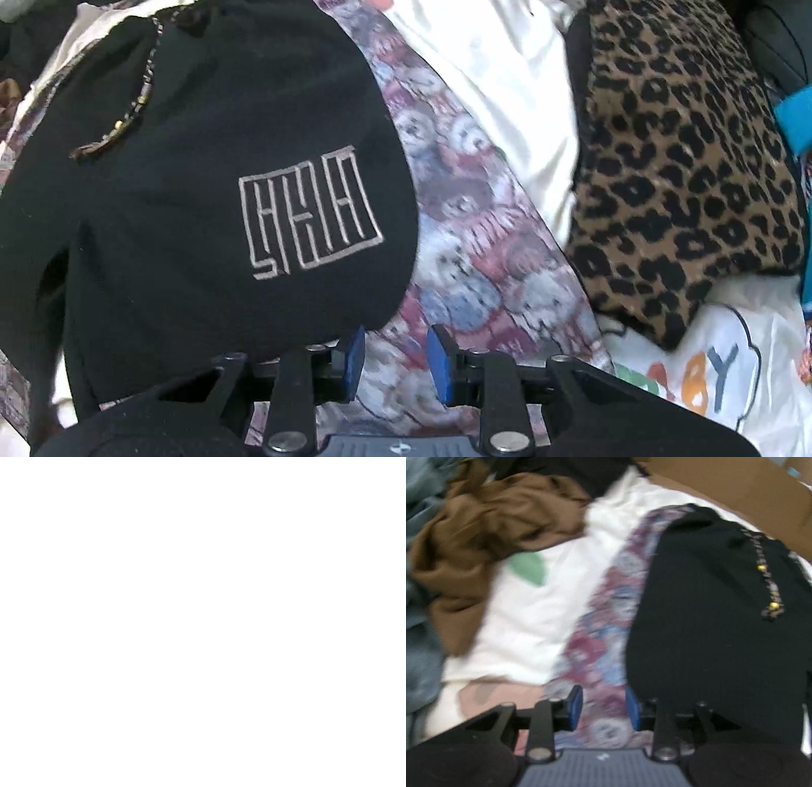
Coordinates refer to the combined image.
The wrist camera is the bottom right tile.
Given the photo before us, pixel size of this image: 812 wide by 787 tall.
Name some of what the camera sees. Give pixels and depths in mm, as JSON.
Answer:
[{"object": "black garment", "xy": [722, 623], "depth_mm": 260}, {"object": "patterned cloth", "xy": [602, 638], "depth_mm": 220}]

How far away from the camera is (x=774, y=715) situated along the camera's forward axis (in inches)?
8.08

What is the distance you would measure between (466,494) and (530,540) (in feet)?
0.35

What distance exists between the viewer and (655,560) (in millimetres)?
286

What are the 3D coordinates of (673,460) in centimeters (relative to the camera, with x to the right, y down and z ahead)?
(19.1, -48.2, 48.4)

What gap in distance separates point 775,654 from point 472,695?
0.40m

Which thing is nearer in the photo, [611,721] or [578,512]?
[611,721]

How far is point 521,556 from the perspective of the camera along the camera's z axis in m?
0.25

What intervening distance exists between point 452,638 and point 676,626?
9.76 inches

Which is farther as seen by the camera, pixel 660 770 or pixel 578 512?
pixel 578 512

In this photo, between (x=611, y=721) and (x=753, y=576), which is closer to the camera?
(x=611, y=721)

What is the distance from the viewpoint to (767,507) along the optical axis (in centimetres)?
44.1

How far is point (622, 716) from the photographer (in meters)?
0.18

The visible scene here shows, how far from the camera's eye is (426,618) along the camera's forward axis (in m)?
0.17

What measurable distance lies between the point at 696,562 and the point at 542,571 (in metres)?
0.22

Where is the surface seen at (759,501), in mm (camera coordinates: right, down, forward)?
(442, -363, 442)

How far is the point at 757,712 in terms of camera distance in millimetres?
206

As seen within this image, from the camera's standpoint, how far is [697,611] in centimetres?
26.0
